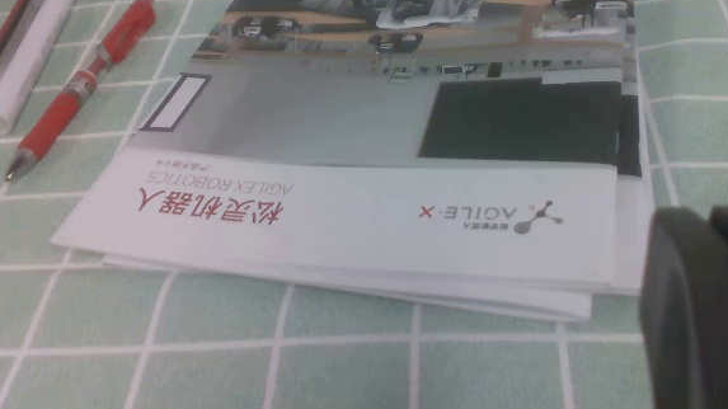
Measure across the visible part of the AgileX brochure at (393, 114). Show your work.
Actual span: about 21.8 cm
Edges: (140, 130), (638, 99)
Span in the image = sqrt((638 - 140)^2 + (130 - 99)^2) = 499 px
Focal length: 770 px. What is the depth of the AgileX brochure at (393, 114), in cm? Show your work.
Depth = focal length * actual span / span in the image = 770 * 21.8 / 499 = 33.6 cm
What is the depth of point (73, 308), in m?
0.288
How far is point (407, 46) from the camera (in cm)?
37.3
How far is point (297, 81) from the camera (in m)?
0.361
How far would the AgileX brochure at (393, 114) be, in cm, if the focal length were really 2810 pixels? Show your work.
Depth = focal length * actual span / span in the image = 2810 * 21.8 / 499 = 122.8 cm
